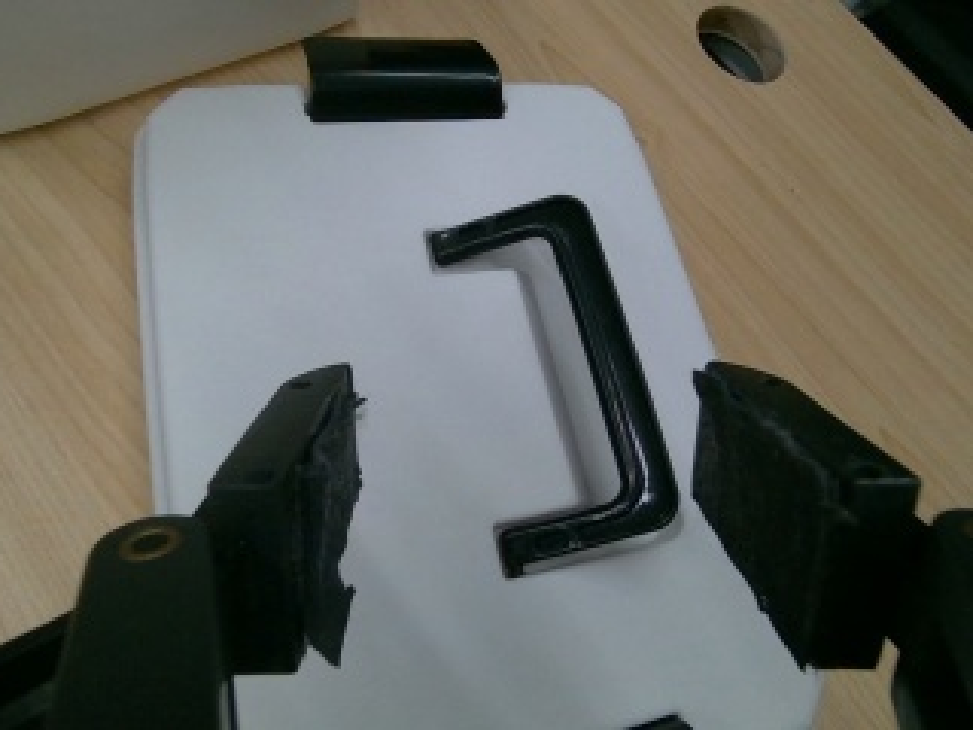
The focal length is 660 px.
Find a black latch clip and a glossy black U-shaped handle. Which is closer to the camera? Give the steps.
Black latch clip: pixel (399, 77), depth ≈ 22.4 cm
Glossy black U-shaped handle: pixel (618, 378), depth ≈ 18.5 cm
Depths: 18.5 < 22.4
Closer: glossy black U-shaped handle
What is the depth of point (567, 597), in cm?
18.2
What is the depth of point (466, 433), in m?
0.193
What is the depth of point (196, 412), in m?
0.178
